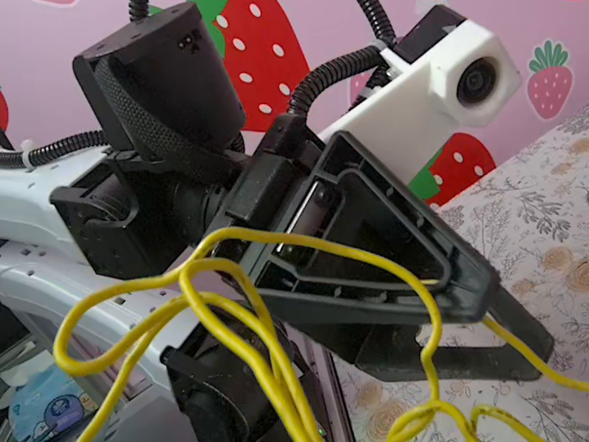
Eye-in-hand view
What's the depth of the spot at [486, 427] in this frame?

0.405m

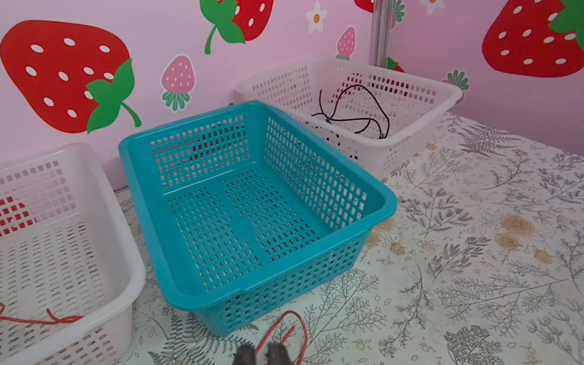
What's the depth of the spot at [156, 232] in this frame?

0.367m

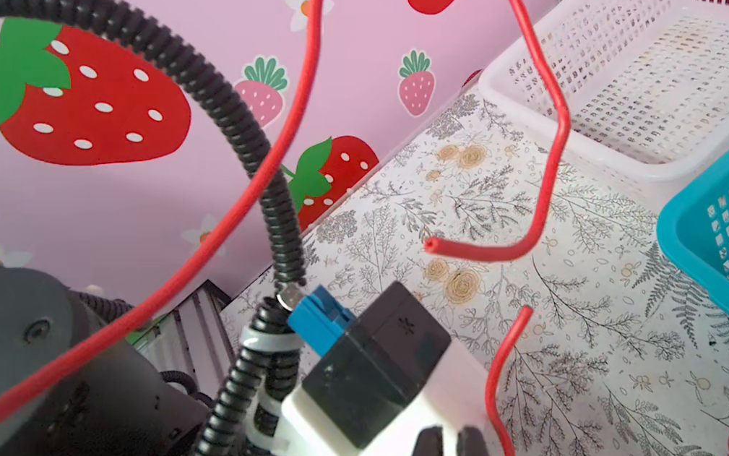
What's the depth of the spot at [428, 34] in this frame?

0.703m

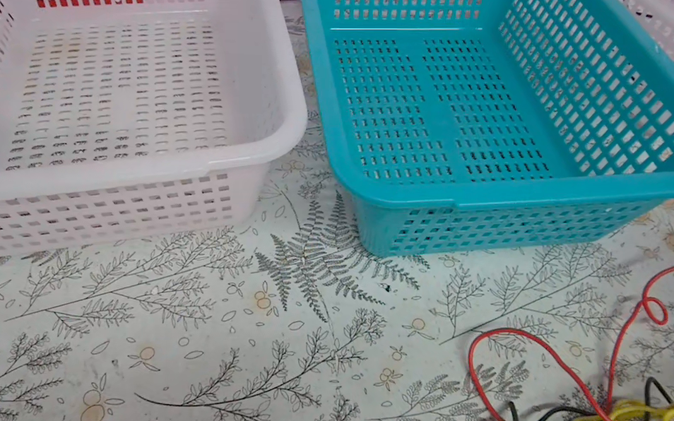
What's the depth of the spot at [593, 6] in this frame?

0.408m

